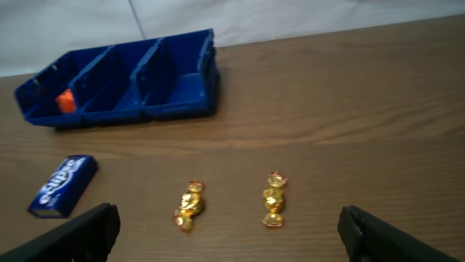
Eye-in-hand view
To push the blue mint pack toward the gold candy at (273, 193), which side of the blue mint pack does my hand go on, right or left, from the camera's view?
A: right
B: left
B: left
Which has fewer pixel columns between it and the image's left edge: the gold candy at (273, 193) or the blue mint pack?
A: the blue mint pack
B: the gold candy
A: the blue mint pack
